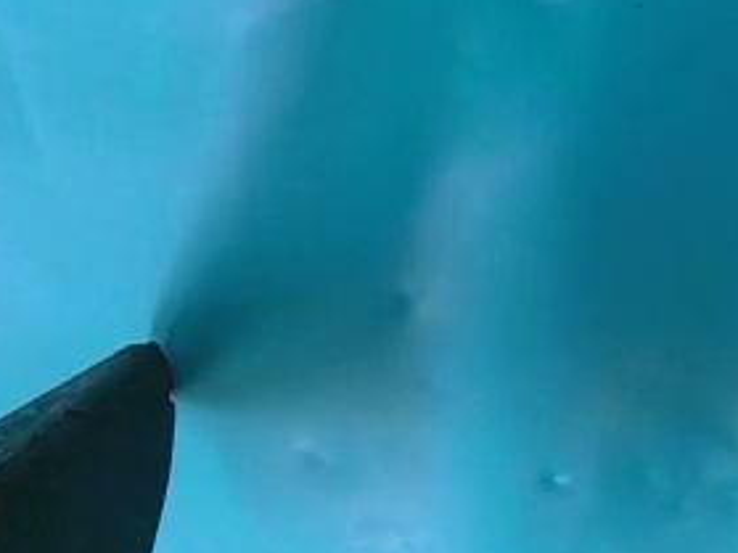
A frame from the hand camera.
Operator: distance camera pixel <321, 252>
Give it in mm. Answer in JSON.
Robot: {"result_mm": 145}
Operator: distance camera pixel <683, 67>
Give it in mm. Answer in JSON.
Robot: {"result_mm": 121}
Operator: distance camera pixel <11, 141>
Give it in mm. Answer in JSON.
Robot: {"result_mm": 148}
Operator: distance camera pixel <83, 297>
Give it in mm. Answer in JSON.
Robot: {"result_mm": 157}
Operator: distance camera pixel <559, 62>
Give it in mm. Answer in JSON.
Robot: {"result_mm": 125}
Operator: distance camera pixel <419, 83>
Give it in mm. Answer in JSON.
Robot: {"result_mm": 130}
